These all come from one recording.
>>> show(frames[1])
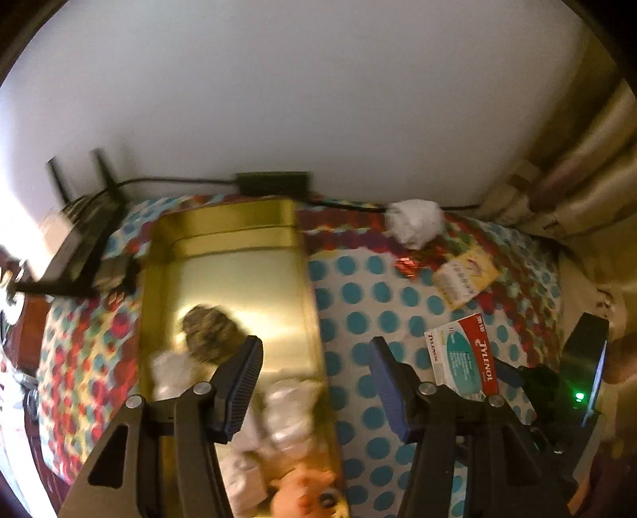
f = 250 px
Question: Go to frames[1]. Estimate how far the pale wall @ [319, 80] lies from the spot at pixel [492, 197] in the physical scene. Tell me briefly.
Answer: Roughly 285mm.

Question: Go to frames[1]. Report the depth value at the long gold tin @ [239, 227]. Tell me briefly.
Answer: About 263mm from the camera.

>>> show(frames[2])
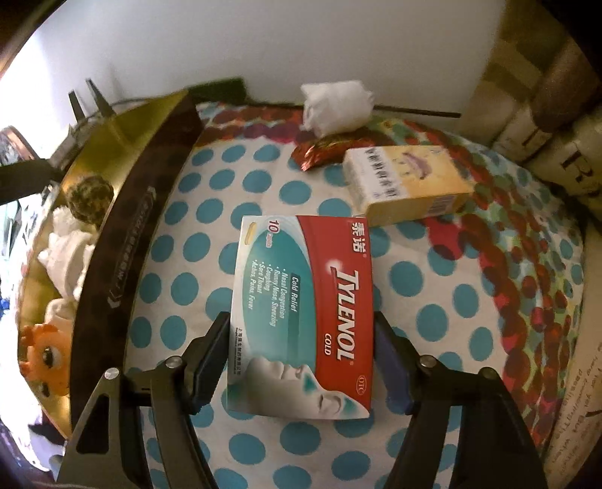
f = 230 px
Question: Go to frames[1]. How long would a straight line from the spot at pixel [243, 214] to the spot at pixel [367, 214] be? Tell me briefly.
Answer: I'd say 156mm.

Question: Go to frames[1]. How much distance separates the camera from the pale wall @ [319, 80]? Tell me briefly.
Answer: Roughly 185mm from the viewpoint.

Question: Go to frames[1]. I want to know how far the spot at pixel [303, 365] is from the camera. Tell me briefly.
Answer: It's about 211mm away.

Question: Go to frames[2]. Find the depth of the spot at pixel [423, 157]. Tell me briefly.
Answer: It's 142mm away.

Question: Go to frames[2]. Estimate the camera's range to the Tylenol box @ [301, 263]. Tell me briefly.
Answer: Maybe 111mm.

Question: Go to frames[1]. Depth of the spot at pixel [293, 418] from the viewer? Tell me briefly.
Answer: Maybe 165mm.

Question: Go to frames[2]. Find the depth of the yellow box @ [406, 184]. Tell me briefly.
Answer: The camera is 132mm from the yellow box @ [406, 184].

